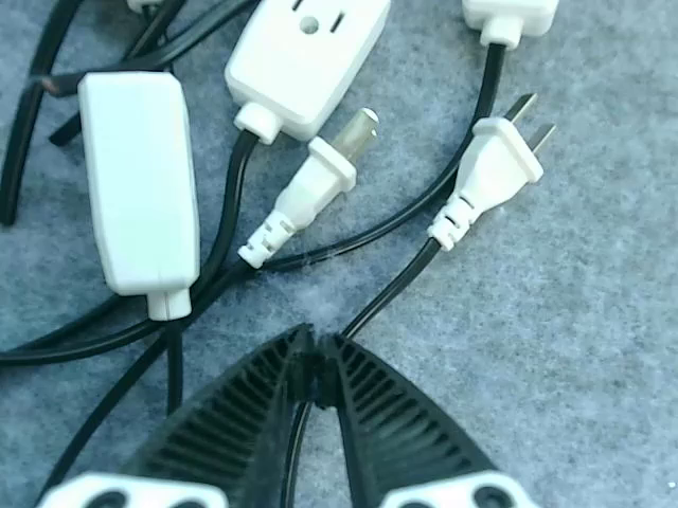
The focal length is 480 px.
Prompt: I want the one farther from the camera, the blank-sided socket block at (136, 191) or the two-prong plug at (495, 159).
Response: The two-prong plug

